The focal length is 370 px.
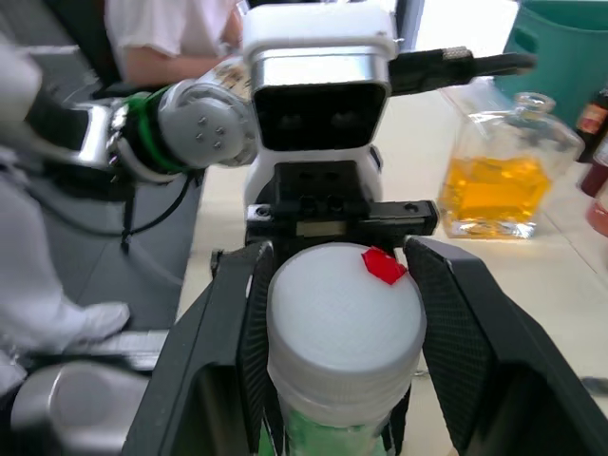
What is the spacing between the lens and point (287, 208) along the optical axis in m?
0.129

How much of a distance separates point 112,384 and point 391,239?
14.42 inches

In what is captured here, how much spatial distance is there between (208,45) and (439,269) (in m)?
1.087

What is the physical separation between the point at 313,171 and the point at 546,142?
280mm

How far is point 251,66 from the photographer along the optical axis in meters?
0.106

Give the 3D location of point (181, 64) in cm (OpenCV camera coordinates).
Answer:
(-30.3, -40.0, 91.9)

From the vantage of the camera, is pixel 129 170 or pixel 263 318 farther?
pixel 129 170

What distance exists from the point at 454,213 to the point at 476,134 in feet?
0.254

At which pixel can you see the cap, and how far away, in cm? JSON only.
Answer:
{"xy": [346, 323], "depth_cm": 8.1}

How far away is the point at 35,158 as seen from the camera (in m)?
0.250

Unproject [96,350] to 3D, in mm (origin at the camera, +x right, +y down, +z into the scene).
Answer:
(-581, 348, 1035)

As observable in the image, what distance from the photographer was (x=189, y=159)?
0.241 metres

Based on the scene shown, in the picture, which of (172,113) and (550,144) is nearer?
(172,113)

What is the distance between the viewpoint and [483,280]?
7.2 centimetres

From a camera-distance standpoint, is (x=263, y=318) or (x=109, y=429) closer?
(x=263, y=318)

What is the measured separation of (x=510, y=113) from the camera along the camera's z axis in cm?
32.9

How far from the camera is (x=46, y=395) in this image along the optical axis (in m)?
0.330

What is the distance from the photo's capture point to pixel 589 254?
374 millimetres
